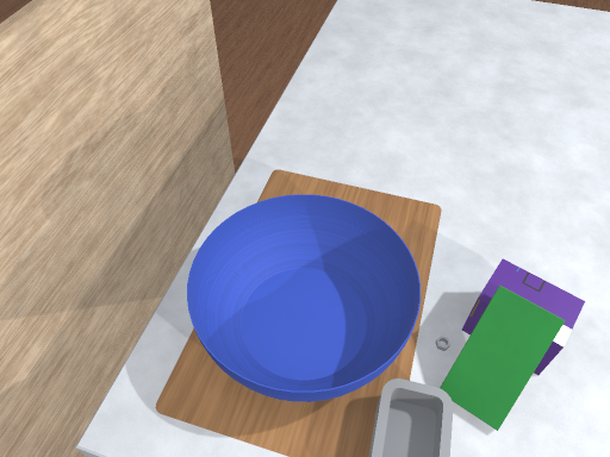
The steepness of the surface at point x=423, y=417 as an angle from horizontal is 0 deg.
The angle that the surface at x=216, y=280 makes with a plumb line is 31 deg.
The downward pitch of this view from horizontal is 51 deg.
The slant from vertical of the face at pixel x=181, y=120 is 0 deg.
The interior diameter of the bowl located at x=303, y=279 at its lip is 22 centimeters.
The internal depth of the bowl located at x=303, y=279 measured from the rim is 8 centimeters.
